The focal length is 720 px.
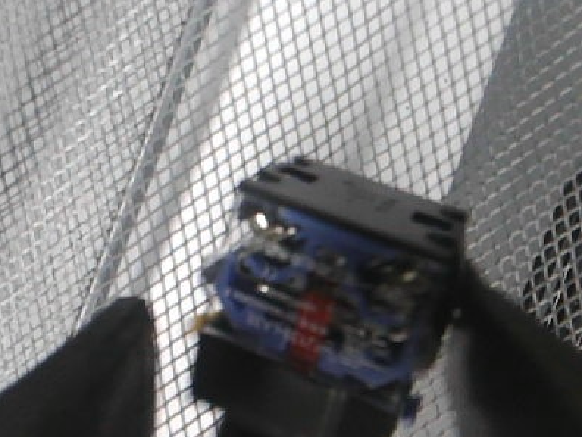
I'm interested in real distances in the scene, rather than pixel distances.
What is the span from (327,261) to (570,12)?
17.0 centimetres

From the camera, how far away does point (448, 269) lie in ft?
0.367

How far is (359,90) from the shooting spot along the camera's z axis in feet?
0.795

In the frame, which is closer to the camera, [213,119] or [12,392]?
[12,392]

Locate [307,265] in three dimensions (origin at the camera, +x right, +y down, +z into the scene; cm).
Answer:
(0.3, 0.7, 11.2)

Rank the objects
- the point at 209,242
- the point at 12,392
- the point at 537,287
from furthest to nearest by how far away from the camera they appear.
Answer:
the point at 209,242 → the point at 537,287 → the point at 12,392

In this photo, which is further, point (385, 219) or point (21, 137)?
point (21, 137)

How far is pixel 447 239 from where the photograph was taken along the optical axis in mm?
117

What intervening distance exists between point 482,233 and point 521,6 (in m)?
0.077

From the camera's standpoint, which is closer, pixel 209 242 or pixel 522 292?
pixel 522 292

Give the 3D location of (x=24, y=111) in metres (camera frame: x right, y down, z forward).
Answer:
(-0.092, -0.037, 0.249)

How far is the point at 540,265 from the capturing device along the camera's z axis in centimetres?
23.9

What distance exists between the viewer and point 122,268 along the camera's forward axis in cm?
26.4

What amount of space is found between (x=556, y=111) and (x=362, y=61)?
0.066 m

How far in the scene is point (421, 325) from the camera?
111mm

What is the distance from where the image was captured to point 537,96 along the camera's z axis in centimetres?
23.7

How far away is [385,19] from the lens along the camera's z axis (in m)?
0.241

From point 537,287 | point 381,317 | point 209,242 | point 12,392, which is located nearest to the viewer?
point 12,392

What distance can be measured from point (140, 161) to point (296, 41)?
2.64 inches

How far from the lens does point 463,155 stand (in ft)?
0.788

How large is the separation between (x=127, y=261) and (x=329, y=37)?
0.107 metres

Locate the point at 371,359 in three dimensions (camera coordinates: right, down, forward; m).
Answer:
(0.012, 0.021, 0.111)
